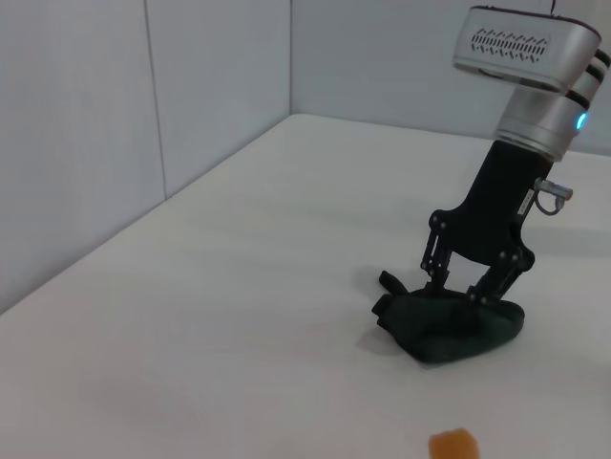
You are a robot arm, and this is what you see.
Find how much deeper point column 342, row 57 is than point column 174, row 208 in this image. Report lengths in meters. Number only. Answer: 0.260
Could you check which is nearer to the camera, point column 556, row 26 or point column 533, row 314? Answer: point column 556, row 26
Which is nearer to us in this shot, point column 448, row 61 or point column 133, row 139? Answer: point column 133, row 139
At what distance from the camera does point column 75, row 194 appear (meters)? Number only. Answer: 0.587
